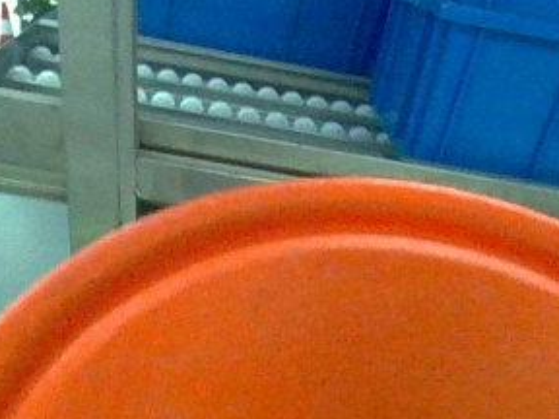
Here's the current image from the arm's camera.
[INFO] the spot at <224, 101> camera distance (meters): 1.07
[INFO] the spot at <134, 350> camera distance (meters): 0.08
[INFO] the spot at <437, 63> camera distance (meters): 0.84
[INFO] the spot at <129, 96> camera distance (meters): 0.72
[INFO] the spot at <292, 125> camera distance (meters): 1.04
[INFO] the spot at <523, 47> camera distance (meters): 0.83
